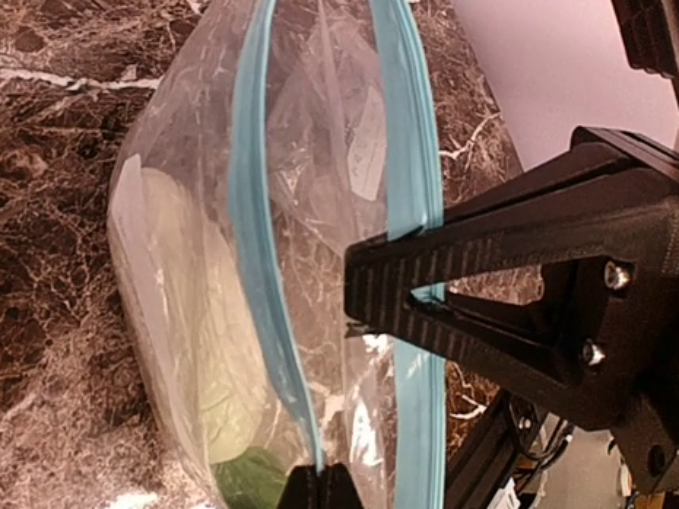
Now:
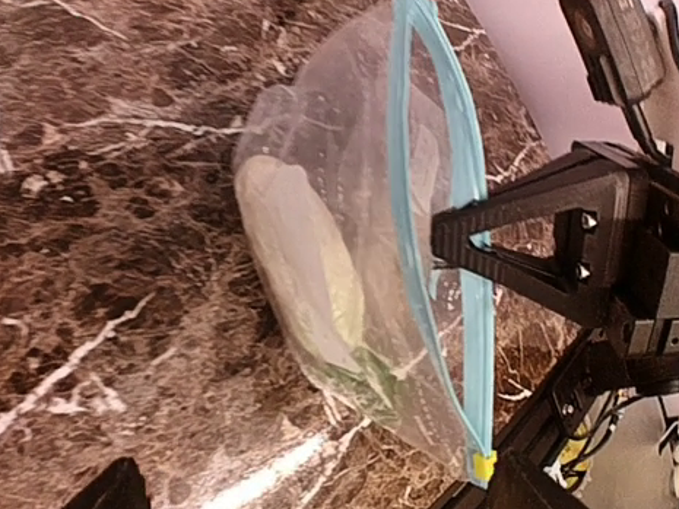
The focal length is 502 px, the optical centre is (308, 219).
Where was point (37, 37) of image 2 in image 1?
out of view
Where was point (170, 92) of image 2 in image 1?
[40, 32]
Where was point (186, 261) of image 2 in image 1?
[48, 271]
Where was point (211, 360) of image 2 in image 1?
[85, 408]
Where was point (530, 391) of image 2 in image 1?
[485, 406]
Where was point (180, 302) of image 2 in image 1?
[40, 329]
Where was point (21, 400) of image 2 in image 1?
out of view
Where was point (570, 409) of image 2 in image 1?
[527, 423]
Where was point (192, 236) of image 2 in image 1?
[56, 234]
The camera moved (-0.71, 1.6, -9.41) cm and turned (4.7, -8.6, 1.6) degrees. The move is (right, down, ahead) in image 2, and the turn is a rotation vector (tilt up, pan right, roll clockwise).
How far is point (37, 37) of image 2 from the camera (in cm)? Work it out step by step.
Match in image 1: out of view, so can't triangulate
Depth by eye ≈ 29.6 cm
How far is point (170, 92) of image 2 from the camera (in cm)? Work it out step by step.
Match in image 1: (40, 32)
Lens distortion: too large to triangulate
Depth by eye ≈ 34.1 cm
